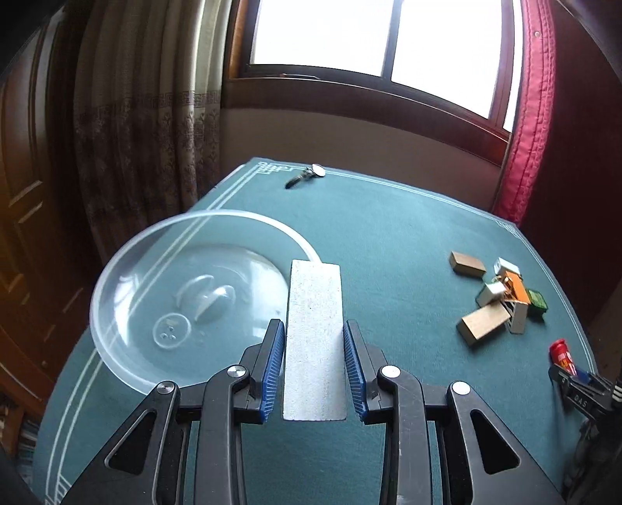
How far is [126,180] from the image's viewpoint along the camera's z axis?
0.602m

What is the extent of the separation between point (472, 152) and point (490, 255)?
541 millimetres

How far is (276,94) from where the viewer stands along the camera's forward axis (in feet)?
2.071

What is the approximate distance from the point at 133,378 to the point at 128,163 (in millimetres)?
783

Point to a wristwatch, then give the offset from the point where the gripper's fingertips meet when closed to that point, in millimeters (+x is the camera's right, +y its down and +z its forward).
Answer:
[306, 174], offset (-7, -208, 318)

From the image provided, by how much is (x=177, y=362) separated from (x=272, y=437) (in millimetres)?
94

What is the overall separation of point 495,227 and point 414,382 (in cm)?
58.6

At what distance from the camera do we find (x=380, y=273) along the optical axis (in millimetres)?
271

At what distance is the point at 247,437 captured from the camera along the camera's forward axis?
0.418 feet

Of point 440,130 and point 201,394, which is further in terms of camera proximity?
point 440,130

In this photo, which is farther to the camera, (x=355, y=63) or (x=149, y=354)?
(x=355, y=63)

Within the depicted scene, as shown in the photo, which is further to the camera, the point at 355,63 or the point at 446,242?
the point at 355,63

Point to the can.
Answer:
(559, 352)

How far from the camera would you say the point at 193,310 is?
19.9 cm

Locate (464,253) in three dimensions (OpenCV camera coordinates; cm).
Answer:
(25.1, -1.4, 33.2)

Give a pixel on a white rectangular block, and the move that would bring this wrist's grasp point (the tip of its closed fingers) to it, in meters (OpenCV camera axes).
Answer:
[313, 310], offset (0.002, -0.010, -0.011)

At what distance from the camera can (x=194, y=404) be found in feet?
0.202

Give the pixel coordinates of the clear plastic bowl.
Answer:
[163, 279]

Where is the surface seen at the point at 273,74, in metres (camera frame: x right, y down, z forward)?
(-0.128, -0.653, 0.635)

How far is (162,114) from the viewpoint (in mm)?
530

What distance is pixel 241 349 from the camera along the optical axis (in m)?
0.178
